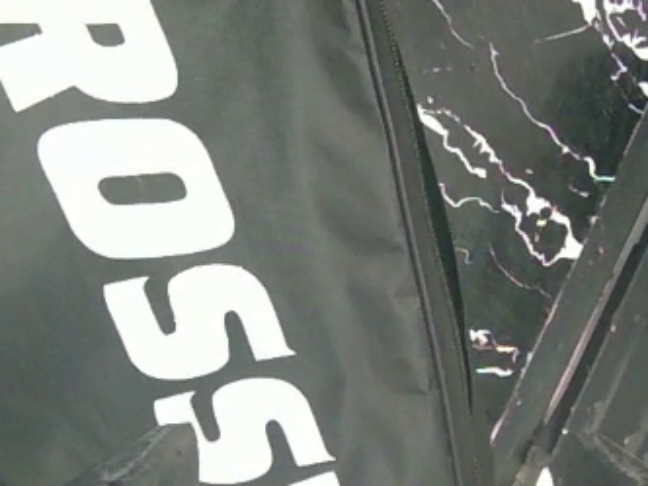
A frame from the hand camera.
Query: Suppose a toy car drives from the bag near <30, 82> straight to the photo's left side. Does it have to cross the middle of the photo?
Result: no
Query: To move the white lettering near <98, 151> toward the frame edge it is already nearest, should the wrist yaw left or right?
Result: right
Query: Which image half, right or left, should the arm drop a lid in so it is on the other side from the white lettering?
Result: right
